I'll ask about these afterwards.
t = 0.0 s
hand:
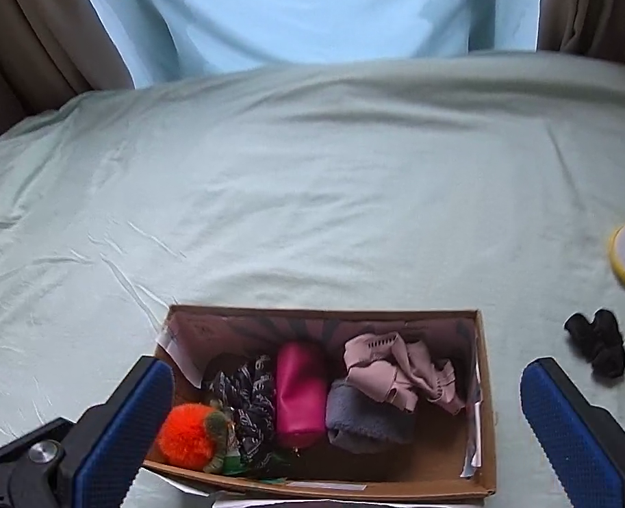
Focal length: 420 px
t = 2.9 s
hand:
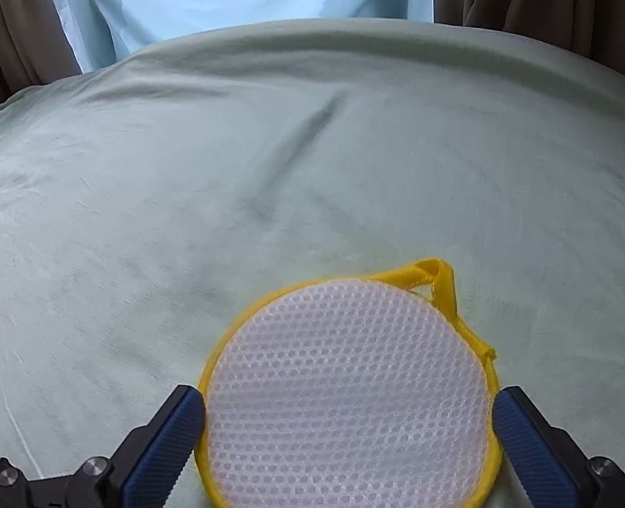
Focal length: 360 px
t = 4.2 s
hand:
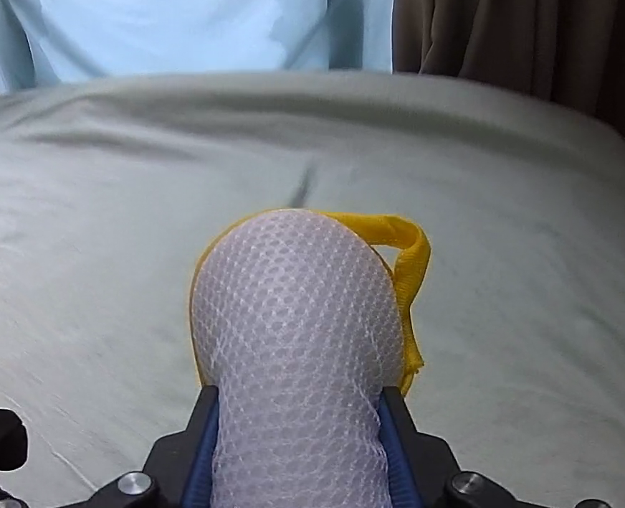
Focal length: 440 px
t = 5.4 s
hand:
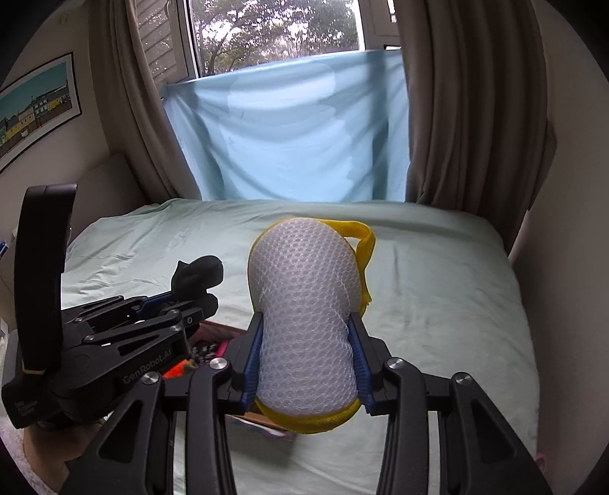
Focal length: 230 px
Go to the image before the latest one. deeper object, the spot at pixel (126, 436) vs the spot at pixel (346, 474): The spot at pixel (126, 436)
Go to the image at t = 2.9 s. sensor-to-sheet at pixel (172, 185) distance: 9.2 in
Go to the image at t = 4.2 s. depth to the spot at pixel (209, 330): 4.5 in
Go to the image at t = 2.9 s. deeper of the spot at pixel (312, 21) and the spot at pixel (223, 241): The spot at pixel (312, 21)
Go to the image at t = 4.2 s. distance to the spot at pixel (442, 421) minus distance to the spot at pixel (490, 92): -9.4 in
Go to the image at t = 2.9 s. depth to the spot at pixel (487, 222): 6.7 in
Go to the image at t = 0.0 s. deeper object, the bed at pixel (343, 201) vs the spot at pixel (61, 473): The bed at pixel (343, 201)
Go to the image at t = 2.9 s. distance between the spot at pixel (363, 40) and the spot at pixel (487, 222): 10.8 in
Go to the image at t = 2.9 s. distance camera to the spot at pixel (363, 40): 13.2 in
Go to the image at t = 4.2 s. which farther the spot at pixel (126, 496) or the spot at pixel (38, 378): The spot at pixel (38, 378)
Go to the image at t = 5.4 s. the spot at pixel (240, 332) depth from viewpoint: 17.3 in
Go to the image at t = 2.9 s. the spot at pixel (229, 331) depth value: 4.9 in
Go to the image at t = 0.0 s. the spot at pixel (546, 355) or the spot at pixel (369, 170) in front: The spot at pixel (546, 355)
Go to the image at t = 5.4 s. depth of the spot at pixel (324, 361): 3.3 in
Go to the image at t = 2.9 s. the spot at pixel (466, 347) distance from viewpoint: 4.3 in
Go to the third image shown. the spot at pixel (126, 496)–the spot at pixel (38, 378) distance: 10.5 in
